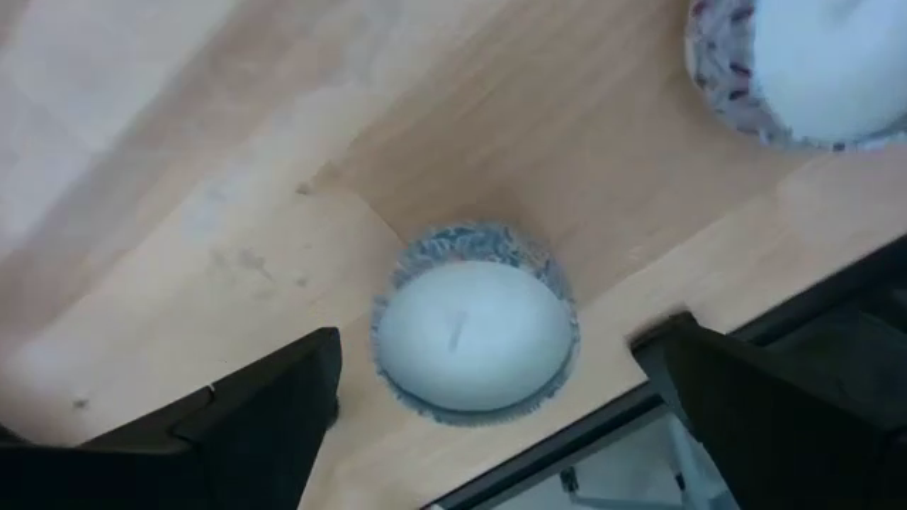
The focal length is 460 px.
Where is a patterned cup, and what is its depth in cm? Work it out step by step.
Pixel: (475, 329)
Edges: (372, 340), (573, 307)
Size in the image = sqrt((573 - 372)**2 + (340 - 307)**2) = 204 px
Physical size ~ 5.8 cm
Distance = focal length * physical size / size in the image = 460 * 5.8 / 204 = 13.1 cm
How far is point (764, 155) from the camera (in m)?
0.137
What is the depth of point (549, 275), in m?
0.122
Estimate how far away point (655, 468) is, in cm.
19.6
